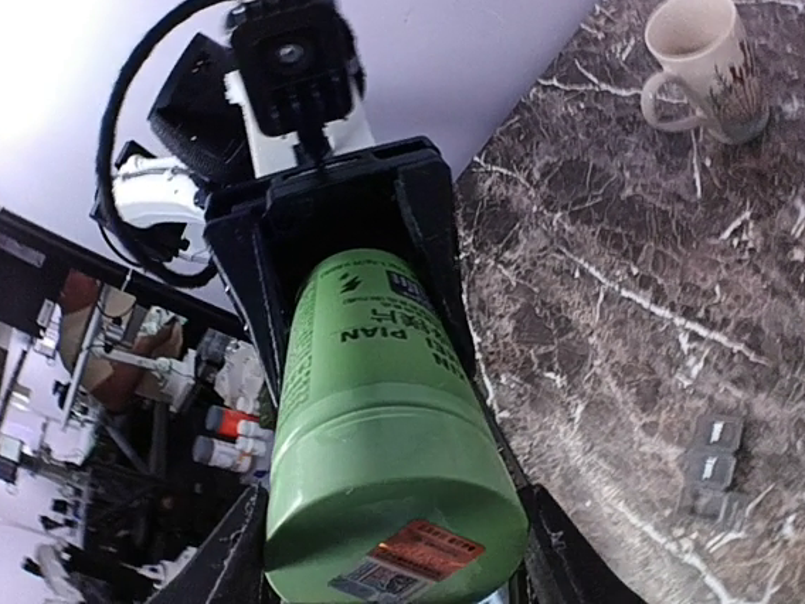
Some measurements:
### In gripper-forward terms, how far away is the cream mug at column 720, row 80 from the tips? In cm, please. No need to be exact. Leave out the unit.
30

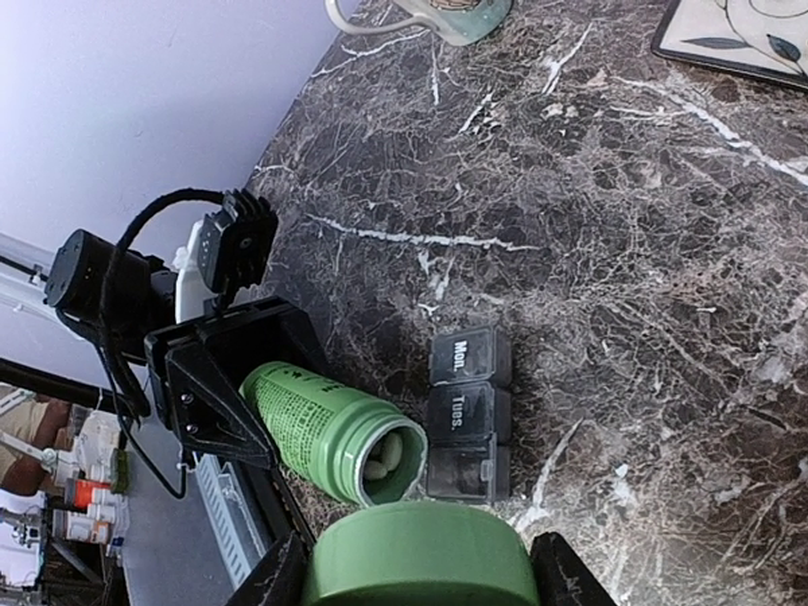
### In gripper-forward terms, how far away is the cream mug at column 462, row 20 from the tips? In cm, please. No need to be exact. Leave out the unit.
34

